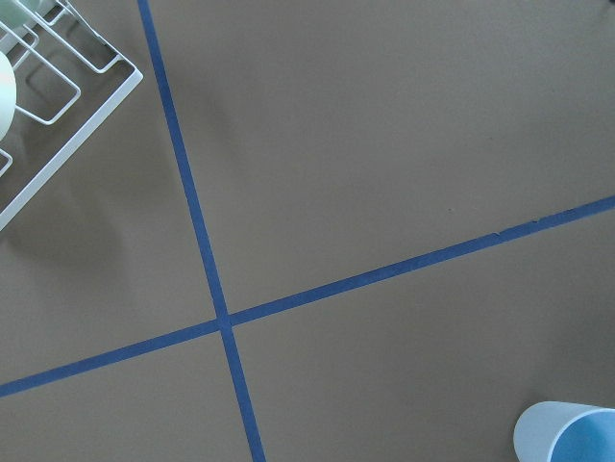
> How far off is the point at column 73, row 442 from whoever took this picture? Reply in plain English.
That's 36.2 cm.
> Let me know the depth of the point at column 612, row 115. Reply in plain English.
The depth is 37.1 cm.
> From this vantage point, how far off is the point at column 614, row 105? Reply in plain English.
Depth: 37.3 cm.
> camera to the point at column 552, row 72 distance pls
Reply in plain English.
The point at column 552, row 72 sits about 38.2 cm away.
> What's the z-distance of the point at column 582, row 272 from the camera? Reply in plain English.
Somewhere near 35.2 cm.
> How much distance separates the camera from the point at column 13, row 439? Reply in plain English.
About 36.6 cm from the camera.
